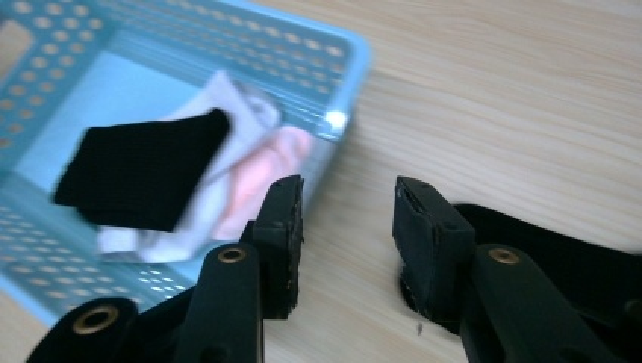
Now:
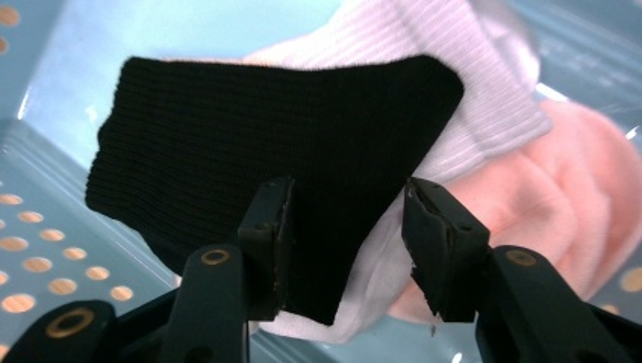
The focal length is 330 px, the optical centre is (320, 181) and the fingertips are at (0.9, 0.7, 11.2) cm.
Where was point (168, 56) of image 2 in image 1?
[109, 124]
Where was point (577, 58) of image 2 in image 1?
[299, 110]
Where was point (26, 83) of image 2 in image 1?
[24, 152]
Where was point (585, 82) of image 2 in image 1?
[302, 119]
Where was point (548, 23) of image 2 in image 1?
[284, 97]
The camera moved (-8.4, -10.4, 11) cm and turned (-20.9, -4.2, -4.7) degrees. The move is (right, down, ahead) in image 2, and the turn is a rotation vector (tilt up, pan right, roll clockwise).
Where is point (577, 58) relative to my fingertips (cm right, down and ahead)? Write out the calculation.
Match in image 1: (299, 110)
Lens distortion: small
Corrected for the turn = (299, 110) rotated by (20.9, 4.2, 4.7) degrees = (334, -34)
Disparity in x = 334 - 577 = -243 px
Pixels from centre = 334 - 320 = 14 px
Depth = (focal length · move right - pixels from centre · move ahead) / disparity = (330 · (-8.4) - 14 · 11) / (-243) = (-2772 - 154) / (-243) = -2926 / (-243) = 12.0 cm
Right of the camera ≈ 9.5 cm
Down from the camera ≈ -4.5 cm
From the fingertips = (right, down, depth) - fingertips = (9.5, -4.5, 12.0) - (0.9, 0.7, 11.2) = (8.6, -5.2, 0.8) cm
Would closing now pinch that exact spot? no
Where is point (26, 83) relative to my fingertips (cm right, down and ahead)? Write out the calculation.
Match in image 1: (24, 152)
Lens distortion: small
Corrected for the turn = (24, 152) rotated by (20.9, 4.2, 4.7) degrees = (43, 1)
Disparity in y = 1 - 83 = -82 px
Pixels from centre = 1 - 181 = -180 px
Depth = (focal length · move down - pixels from centre · move ahead) / disparity = (330 · (-10.4) - (-180) · 11) / (-82) = (-3432 - (-1980)) / (-82) = -1452 / (-82) = 17.7 cm
Right of the camera = (x - centre x) · depth / focal length = (26 - 320) · 17.7 / 330 = -15.8 cm
Down from the camera = (y - centre y) · depth / focal length = (83 - 181) · 17.7 / 330 = -5.3 cm
From the fingertips = (right, down, depth) - fingertips = (-15.8, -5.3, 17.7) - (0.9, 0.7, 11.2) = (-16.7, -6.0, 6.5) cm
Would closing now pinch that exact spot? no
